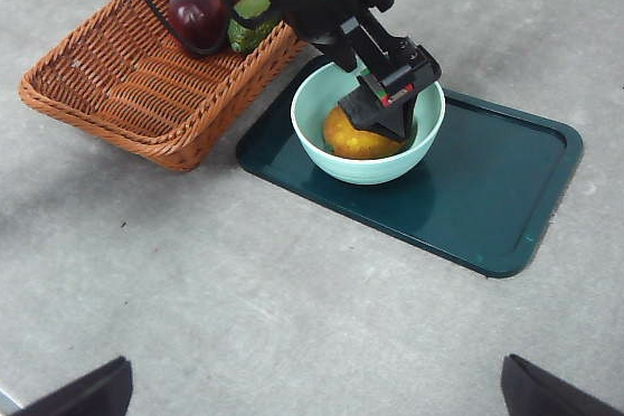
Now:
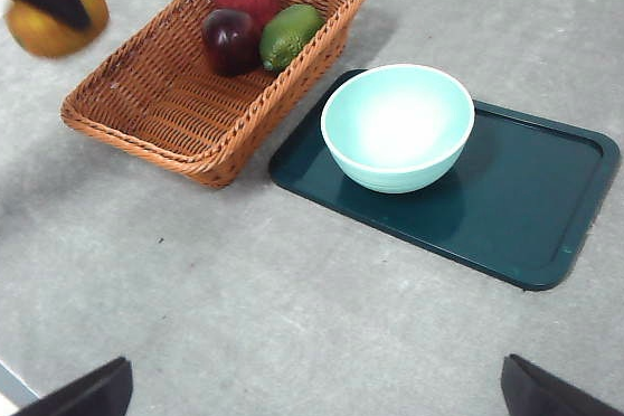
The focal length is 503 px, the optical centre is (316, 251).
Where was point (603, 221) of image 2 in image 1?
[565, 210]
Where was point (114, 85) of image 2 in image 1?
[76, 63]
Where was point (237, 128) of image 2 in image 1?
[203, 110]
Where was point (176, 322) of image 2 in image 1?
[138, 308]
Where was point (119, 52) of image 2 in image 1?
[81, 29]
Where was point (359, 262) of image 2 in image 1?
[326, 248]
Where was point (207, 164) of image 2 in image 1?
[171, 147]
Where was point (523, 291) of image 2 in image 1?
[486, 278]
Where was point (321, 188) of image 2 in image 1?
[290, 174]
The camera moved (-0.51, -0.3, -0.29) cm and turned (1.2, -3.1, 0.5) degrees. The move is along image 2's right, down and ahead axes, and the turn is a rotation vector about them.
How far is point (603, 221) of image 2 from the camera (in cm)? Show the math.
Same point in image 1: (565, 210)
Lens distortion: small
With the camera's turn undone = (565, 210) rotated by (-1.2, 3.1, -0.5) degrees = (599, 217)
Shift in x = 599 - 603 = -4 px, too small to triangulate
Estimated depth ≈ 38.5 cm
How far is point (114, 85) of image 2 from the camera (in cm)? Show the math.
Same point in image 1: (76, 63)
Lens distortion: small
With the camera's turn undone = (76, 63) rotated by (-1.2, 3.1, -0.5) degrees = (109, 81)
Shift in x = 109 - 114 = -5 px, too small to triangulate
Estimated depth ≈ 50.5 cm
